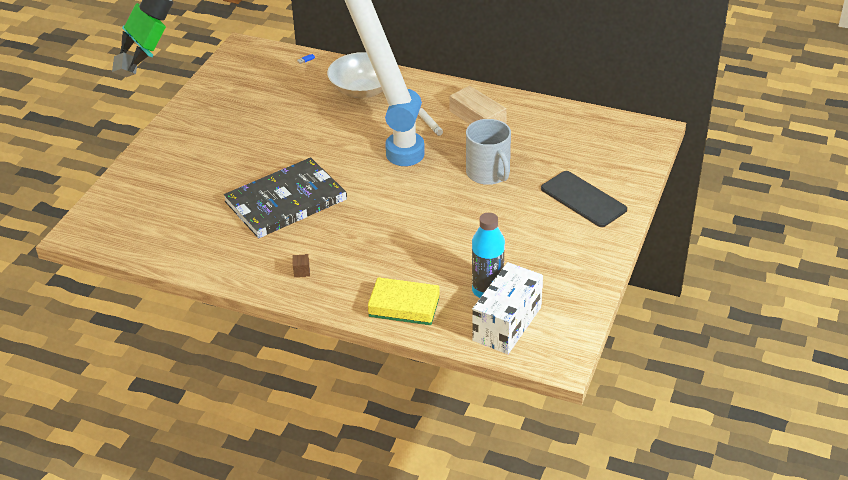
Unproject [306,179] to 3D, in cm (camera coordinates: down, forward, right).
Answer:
(-11.2, 229.6, -21.7)

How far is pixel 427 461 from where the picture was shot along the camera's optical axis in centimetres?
276.1

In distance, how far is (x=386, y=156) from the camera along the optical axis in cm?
236.1

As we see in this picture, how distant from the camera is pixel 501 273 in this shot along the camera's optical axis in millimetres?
2011

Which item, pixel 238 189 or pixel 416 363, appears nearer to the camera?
pixel 238 189

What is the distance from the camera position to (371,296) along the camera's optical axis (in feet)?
6.706

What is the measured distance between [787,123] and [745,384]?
1.071m

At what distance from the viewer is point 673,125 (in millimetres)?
2426

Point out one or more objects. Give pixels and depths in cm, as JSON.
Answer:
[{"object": "box", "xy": [507, 308], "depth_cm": 195.1}, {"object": "bowl", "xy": [354, 76], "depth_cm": 256.3}]

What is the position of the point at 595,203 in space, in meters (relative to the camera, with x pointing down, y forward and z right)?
(-0.066, 2.242, 0.310)

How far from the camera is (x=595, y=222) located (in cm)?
220.5

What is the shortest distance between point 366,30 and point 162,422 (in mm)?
1159

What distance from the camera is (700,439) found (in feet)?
9.161

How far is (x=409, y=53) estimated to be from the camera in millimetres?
2956

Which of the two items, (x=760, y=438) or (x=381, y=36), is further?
(x=760, y=438)

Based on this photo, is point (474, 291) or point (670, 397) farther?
point (670, 397)

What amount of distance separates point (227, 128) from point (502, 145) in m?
0.568

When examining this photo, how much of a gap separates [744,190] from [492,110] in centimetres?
128.8
